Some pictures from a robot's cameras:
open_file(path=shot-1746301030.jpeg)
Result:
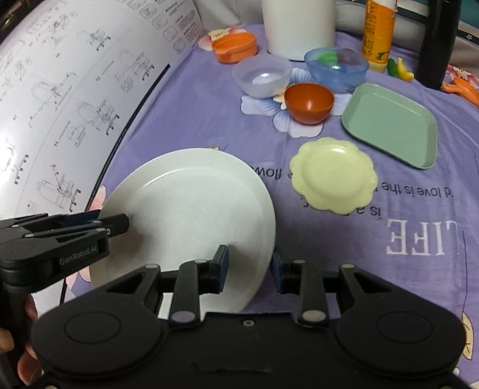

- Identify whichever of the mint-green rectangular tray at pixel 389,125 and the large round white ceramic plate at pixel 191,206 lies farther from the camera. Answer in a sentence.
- Between the mint-green rectangular tray at pixel 389,125 and the large round white ceramic plate at pixel 191,206, the object deeper in the scene is the mint-green rectangular tray.
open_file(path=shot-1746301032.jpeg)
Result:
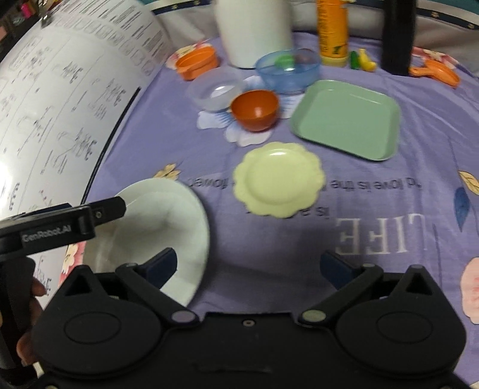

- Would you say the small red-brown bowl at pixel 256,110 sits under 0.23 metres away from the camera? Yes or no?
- no
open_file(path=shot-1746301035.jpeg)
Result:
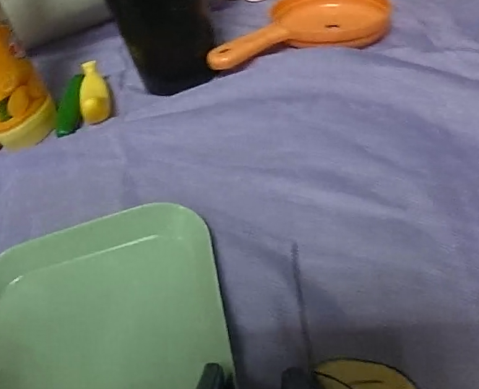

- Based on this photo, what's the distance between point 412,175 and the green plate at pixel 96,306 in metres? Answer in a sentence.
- The green plate at pixel 96,306 lies at a distance from point 412,175 of about 0.170 metres.
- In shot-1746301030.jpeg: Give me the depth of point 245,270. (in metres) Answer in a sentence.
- Point 245,270 lies at roughly 0.154 metres from the camera.
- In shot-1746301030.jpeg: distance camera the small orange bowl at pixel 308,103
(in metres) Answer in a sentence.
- Measured from the camera, the small orange bowl at pixel 308,103 is 0.280 metres away.
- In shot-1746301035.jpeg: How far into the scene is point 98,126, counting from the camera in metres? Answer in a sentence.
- Along the camera's viewing axis, point 98,126 is 0.323 metres out.
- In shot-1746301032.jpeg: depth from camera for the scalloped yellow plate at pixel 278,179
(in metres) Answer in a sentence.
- The depth at the scalloped yellow plate at pixel 278,179 is 0.243 metres.
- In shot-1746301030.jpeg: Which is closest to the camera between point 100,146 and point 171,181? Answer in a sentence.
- Measured from the camera, the closer of point 100,146 and point 171,181 is point 171,181.
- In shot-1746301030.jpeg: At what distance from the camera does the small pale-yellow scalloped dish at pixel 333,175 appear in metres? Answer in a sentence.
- Along the camera's viewing axis, the small pale-yellow scalloped dish at pixel 333,175 is 0.231 metres out.
